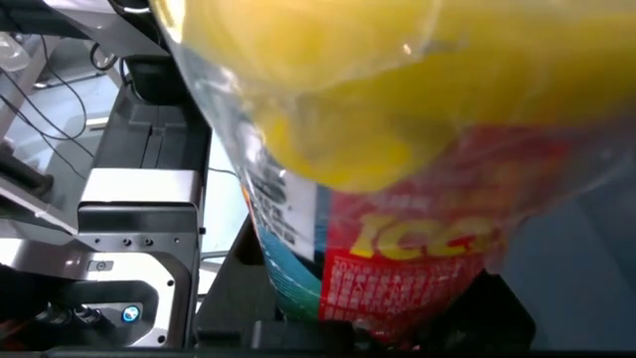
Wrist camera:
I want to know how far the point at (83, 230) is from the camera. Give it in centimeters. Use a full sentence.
The z-distance from the camera to the point at (83, 230) is 37.6cm.
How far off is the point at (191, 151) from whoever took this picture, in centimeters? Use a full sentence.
The camera sees the point at (191, 151) at a depth of 41.9cm.
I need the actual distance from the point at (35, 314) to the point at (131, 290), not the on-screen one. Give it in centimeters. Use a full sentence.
The vector from the point at (35, 314) to the point at (131, 290) has a length of 7.8cm.
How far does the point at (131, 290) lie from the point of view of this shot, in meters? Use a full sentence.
The depth of the point at (131, 290) is 0.352m.
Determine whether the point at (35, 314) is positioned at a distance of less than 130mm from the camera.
Nope
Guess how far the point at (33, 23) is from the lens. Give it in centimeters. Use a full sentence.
Along the camera's viewing axis, the point at (33, 23) is 35.2cm out.
